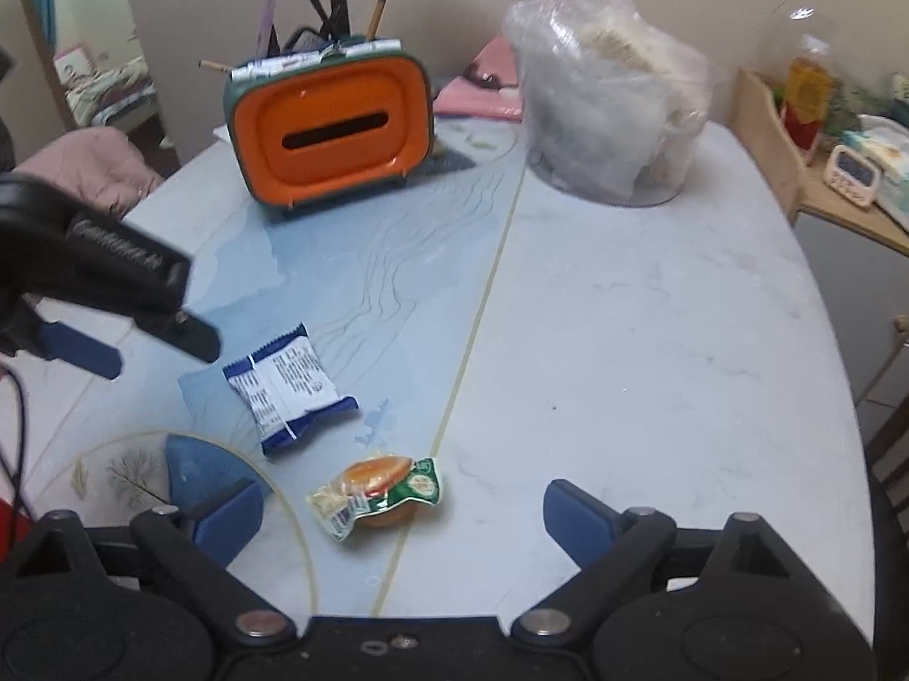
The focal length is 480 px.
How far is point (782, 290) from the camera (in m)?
0.331
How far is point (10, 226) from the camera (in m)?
0.106
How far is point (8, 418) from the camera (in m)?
0.324
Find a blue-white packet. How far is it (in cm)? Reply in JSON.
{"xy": [287, 390], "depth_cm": 29.5}
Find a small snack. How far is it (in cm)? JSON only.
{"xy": [381, 490], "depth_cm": 22.8}
